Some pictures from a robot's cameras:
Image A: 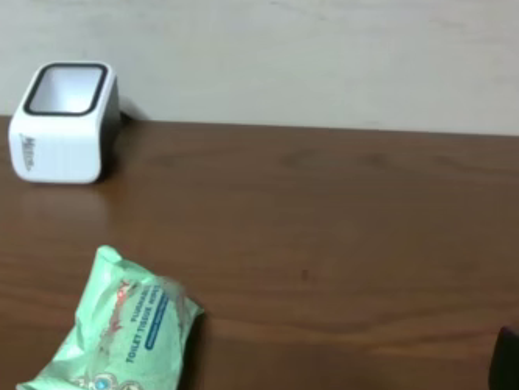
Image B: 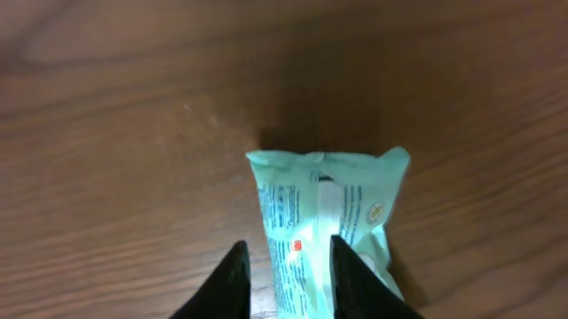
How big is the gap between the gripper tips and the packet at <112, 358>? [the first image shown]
around 0.176 m
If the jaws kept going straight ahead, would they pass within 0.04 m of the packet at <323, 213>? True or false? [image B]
true
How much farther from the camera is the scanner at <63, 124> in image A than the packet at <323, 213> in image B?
0.318 m
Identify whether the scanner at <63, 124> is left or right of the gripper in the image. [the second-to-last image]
left
